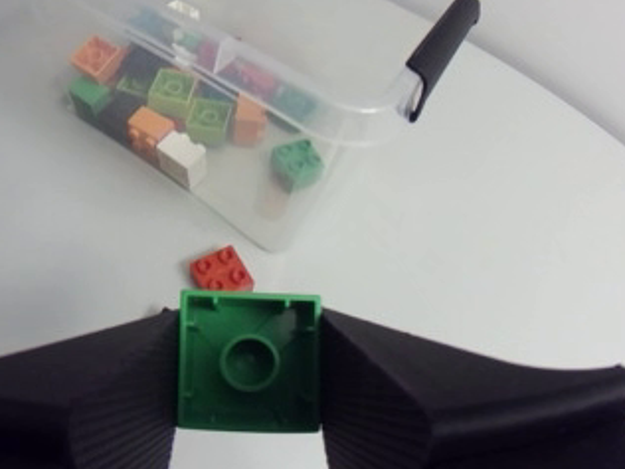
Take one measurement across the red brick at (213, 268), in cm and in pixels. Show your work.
Actual size: about 3.9 cm
Endpoints: (186, 268), (246, 268)
Size in pixels = 246 - 186 = 60 px
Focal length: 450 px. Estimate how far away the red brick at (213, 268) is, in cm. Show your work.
Depth = focal length * actual size / size in pixels = 450 * 3.9 / 60 = 29.2 cm
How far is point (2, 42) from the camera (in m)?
0.421
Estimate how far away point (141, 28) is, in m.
0.188
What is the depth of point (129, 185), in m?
0.339
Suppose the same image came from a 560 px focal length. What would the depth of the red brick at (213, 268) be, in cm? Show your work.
Depth = focal length * actual size / size in pixels = 560 * 3.9 / 60 = 36.4 cm
